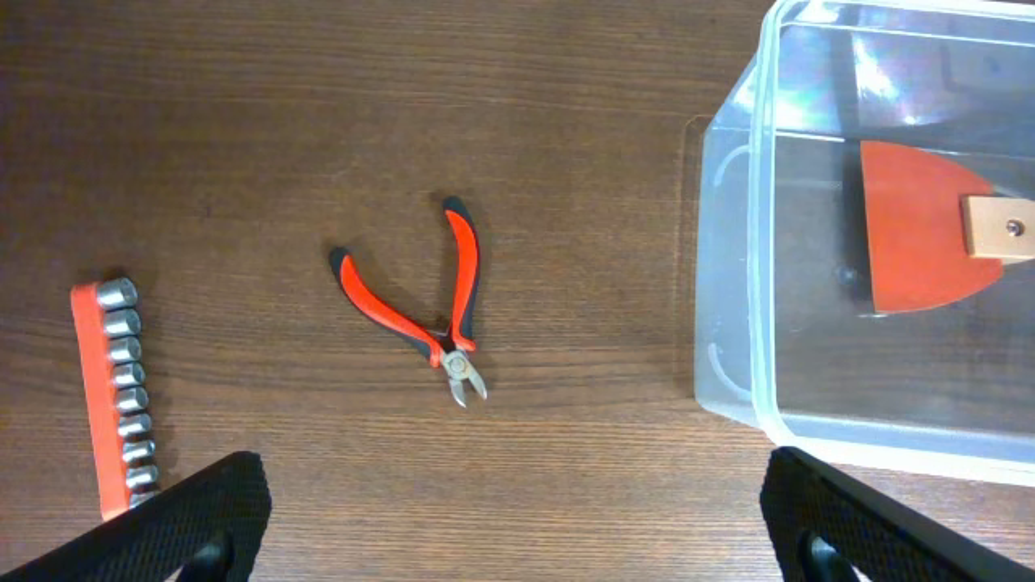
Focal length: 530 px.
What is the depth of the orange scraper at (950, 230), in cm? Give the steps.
Physical span ≈ 8.2 cm
Endpoints: (946, 161), (956, 300)
Apparent span = √((956 - 946)² + (300 - 161)²) = 139 px
Distance from the camera = focal length · physical span / apparent span = 530 · 8.2 / 139 = 31.3 cm
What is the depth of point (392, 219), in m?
0.292
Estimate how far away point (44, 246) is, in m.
0.285
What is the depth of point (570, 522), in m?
0.268
